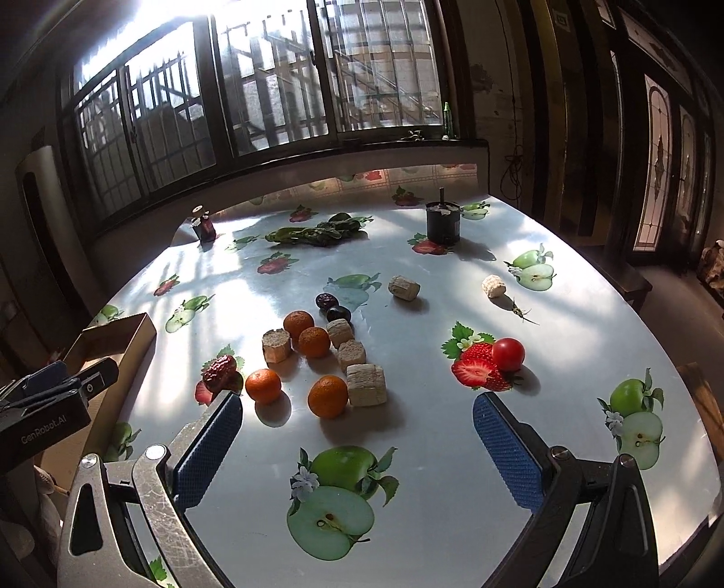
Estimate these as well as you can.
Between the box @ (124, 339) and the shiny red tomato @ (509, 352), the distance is 54 centimetres.
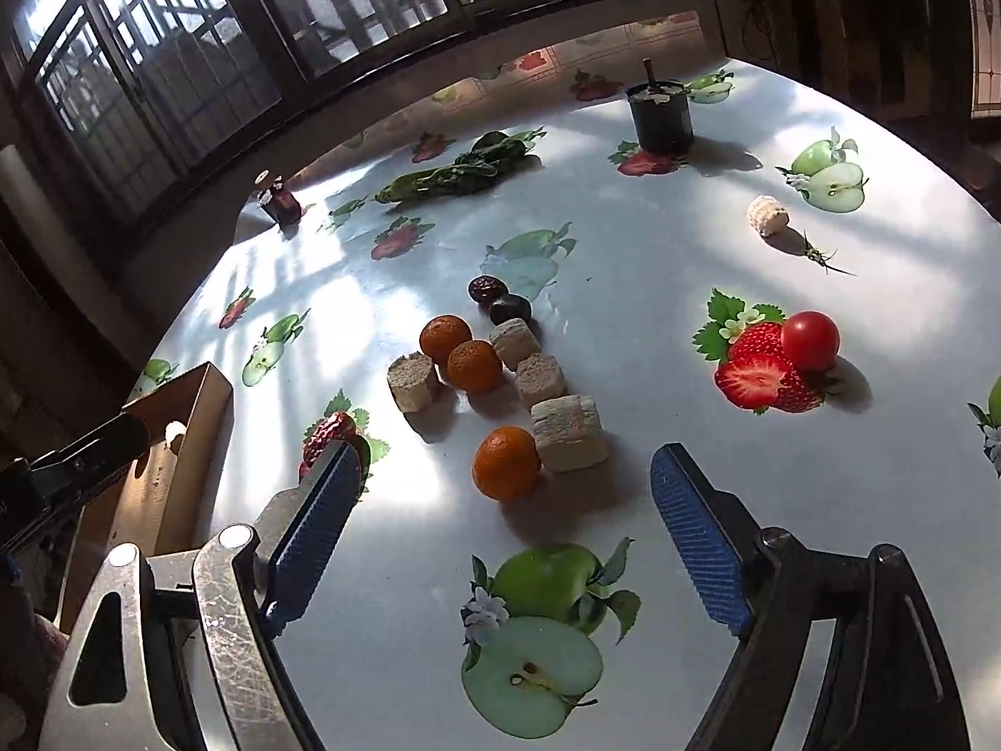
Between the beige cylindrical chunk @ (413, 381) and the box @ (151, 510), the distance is 31 centimetres.
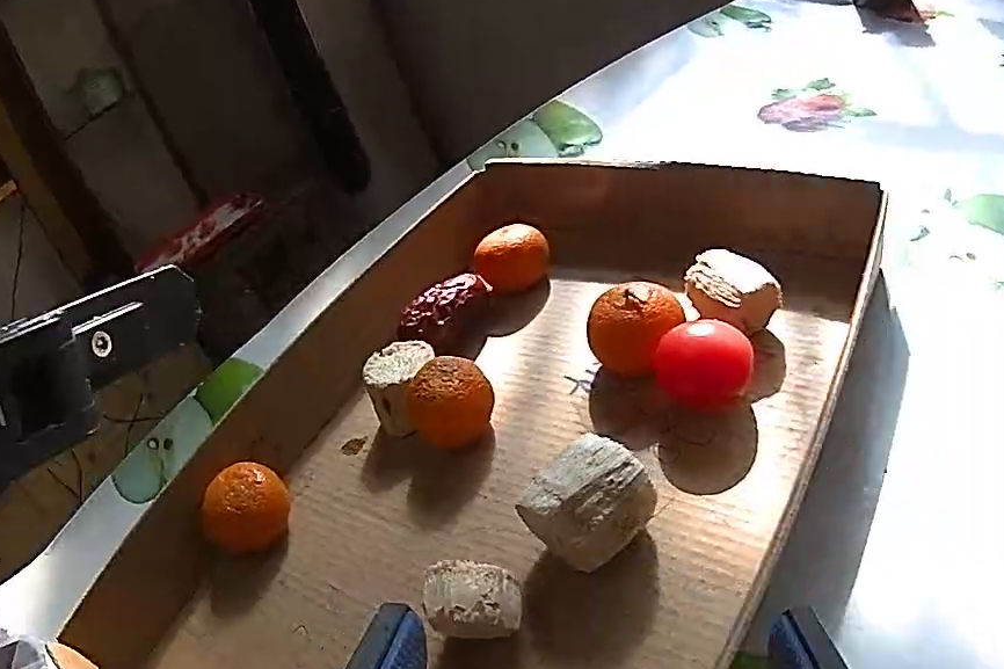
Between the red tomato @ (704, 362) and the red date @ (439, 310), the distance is 12 centimetres.
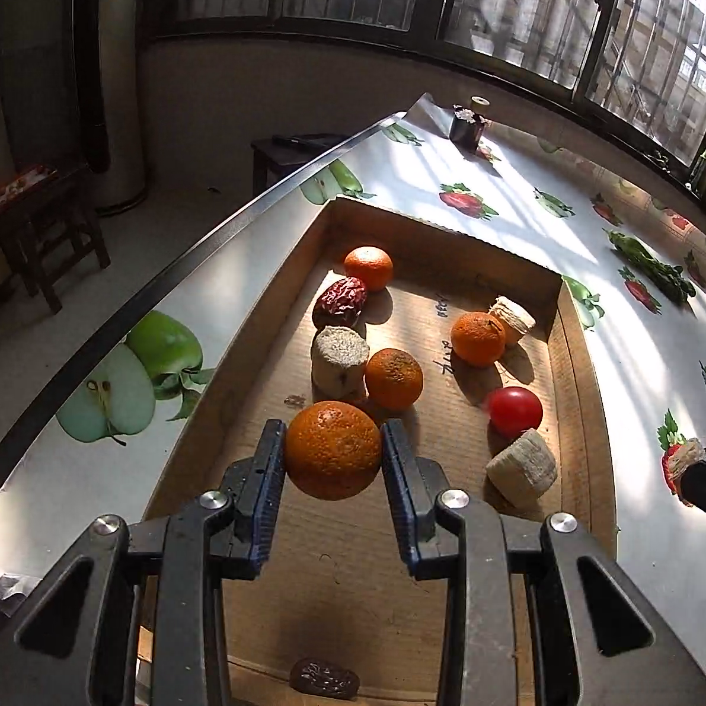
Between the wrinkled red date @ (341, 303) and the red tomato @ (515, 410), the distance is 11 centimetres.
